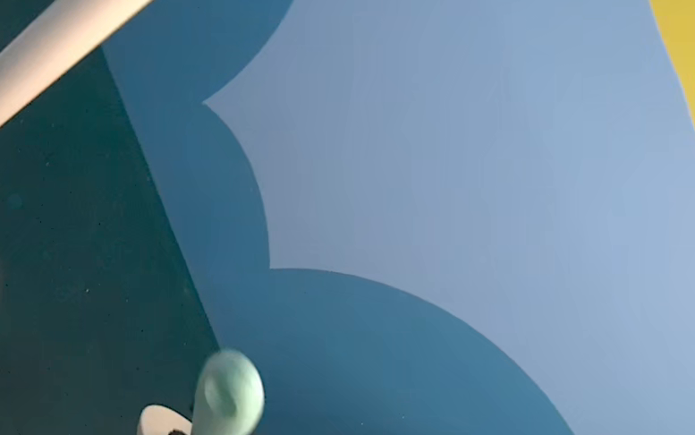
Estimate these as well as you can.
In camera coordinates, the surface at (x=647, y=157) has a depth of 63.4 cm.
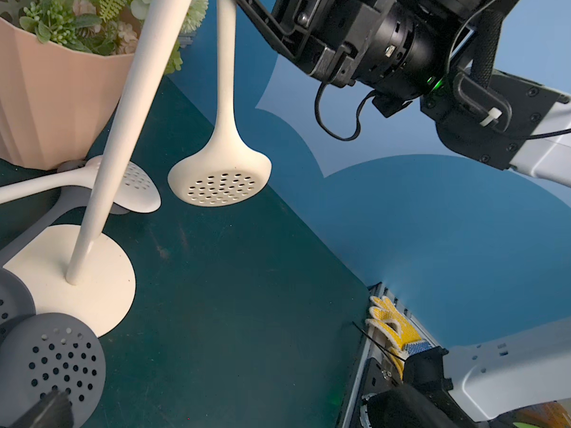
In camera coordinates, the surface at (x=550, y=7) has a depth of 51.1 cm.
